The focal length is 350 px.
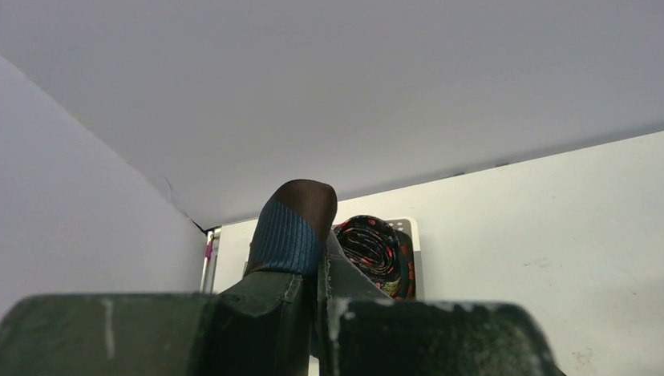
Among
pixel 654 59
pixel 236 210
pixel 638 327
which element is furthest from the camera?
pixel 236 210

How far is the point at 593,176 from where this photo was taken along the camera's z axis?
61.9cm

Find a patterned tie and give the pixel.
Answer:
[374,250]

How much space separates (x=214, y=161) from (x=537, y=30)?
0.543 m

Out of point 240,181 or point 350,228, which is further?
point 240,181

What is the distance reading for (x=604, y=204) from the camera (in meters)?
0.585

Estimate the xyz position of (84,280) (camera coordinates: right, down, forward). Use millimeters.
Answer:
(-345, 129, 474)

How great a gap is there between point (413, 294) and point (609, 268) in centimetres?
30.8

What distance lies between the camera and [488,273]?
1.860 feet

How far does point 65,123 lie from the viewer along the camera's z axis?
0.504 m

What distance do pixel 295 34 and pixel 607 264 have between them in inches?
22.53

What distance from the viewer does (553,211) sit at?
601 millimetres

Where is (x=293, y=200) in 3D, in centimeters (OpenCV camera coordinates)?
(-1.2, 0.4, 10.9)

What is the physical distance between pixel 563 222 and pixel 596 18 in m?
0.312

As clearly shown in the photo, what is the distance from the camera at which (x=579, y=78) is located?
1.784 feet

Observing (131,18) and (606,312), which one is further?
(606,312)

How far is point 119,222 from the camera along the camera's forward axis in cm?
55.9

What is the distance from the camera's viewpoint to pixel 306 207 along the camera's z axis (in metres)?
0.108
